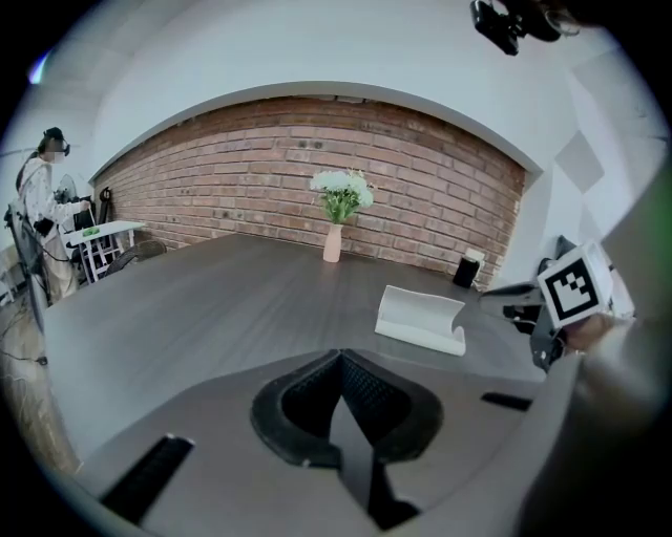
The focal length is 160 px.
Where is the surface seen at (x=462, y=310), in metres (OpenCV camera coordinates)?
(0.342, 0.115, 0.367)

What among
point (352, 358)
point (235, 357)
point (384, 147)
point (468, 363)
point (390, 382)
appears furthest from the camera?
point (384, 147)

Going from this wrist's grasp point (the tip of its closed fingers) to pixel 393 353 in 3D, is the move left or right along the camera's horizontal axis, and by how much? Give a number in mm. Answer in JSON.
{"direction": "right", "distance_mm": 73}

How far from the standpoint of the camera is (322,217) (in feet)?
2.190

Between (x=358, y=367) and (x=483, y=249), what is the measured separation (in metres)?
0.910

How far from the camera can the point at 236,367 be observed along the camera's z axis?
0.486ft

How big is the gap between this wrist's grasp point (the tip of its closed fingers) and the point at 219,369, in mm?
158

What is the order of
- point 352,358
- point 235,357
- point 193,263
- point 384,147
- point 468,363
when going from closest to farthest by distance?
point 352,358 < point 235,357 < point 468,363 < point 193,263 < point 384,147

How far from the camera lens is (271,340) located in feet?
0.655

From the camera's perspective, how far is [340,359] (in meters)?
0.098

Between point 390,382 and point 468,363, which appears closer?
point 390,382

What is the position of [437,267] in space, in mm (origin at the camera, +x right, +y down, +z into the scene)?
(471, -7, 688)

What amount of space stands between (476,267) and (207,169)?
1357 millimetres

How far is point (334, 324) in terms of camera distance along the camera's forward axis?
0.841ft

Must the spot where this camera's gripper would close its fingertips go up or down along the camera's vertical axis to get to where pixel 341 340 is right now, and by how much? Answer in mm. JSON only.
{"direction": "down", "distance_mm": 53}

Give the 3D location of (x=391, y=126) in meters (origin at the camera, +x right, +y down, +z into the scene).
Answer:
(0.217, -0.594, 0.507)

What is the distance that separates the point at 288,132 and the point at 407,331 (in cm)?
83.8

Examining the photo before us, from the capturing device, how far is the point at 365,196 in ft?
1.310

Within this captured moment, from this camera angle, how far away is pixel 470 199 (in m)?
0.565

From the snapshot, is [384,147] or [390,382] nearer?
[390,382]

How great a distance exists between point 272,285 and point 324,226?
1.386ft

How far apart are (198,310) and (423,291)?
54.7 cm

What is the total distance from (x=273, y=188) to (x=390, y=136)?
54.8 cm

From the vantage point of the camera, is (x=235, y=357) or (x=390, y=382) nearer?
(x=390, y=382)

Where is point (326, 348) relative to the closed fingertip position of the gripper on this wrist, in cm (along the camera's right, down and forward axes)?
(-2.5, 5.6, 9.5)

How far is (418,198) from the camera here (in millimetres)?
600

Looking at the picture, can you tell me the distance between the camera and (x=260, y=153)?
58.9cm
